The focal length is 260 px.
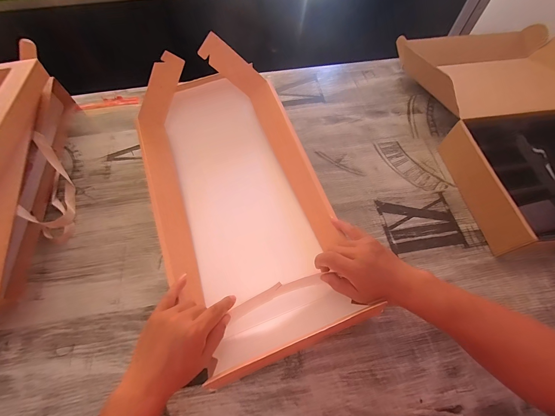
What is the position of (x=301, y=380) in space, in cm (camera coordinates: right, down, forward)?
(3.5, 25.6, 38.8)

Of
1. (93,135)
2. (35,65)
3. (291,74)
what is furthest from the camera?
(291,74)

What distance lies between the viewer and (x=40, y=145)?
0.535m

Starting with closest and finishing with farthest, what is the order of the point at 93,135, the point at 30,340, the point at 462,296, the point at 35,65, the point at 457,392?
the point at 462,296
the point at 457,392
the point at 30,340
the point at 35,65
the point at 93,135

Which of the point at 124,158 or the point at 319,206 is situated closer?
the point at 319,206

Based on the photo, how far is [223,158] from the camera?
58.5cm

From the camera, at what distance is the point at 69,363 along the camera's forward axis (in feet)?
1.325

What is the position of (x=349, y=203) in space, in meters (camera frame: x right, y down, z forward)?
(0.145, -0.009, 0.523)

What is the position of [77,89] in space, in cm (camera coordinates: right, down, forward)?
(-98.4, -58.3, 128.2)

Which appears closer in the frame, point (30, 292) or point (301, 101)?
point (30, 292)

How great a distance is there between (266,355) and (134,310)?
0.231 m

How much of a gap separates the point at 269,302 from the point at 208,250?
16.1 cm

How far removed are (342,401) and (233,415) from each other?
0.515 feet

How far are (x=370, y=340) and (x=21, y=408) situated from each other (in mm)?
522

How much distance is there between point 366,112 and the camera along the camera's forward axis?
2.122 ft

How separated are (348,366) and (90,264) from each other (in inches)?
18.78

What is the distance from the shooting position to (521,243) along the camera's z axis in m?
0.416

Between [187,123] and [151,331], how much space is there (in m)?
0.471

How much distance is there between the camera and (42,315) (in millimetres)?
438

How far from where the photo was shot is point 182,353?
1.017 feet

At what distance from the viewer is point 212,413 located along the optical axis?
372 millimetres

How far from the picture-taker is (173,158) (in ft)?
1.872
